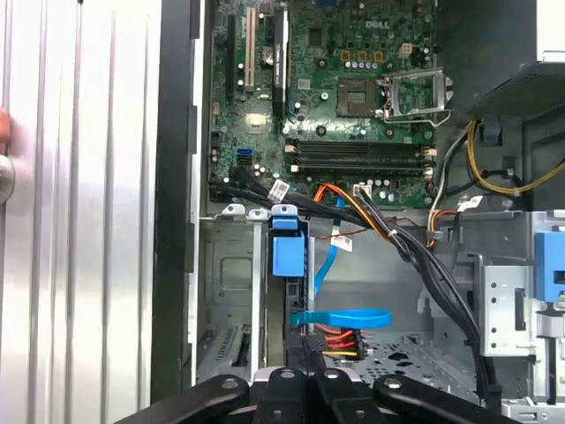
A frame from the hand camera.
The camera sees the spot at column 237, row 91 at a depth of 37.8 cm.
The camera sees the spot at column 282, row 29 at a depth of 31.2 cm.
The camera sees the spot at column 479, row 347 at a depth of 23.7 cm.
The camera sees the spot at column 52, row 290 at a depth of 38.5 cm.
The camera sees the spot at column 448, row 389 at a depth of 27.0 cm.
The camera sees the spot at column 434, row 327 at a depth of 38.0 cm.
